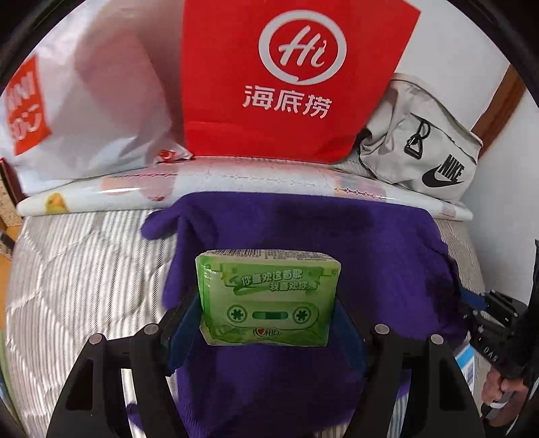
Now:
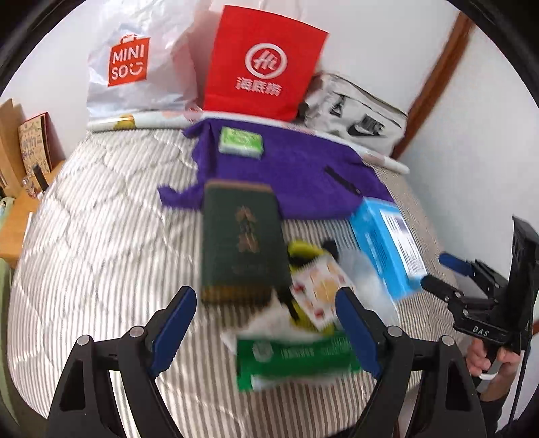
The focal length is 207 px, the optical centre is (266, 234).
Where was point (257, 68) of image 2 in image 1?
[285, 64]
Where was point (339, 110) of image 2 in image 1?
[418, 146]
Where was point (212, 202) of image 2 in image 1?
out of view
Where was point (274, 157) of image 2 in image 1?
hidden
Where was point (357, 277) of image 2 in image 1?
out of view
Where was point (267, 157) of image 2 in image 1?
hidden
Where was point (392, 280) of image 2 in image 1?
out of view
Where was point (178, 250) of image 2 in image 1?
out of view
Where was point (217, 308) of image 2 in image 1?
out of view
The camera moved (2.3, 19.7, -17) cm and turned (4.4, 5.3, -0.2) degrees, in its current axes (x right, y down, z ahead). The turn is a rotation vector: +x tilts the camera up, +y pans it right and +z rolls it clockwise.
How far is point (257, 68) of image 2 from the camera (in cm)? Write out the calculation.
Same point in image 1: (285, 64)
Lens distortion: too large to triangulate
Depth ≈ 33.0 cm
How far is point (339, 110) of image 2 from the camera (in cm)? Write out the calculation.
Same point in image 1: (418, 146)
Lens distortion: too large to triangulate
Depth ≈ 42.5 cm
